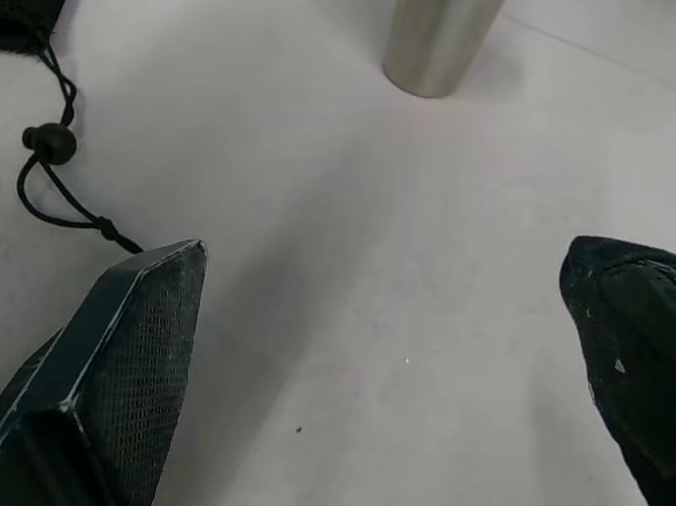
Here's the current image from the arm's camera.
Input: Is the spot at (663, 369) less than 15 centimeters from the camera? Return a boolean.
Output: true
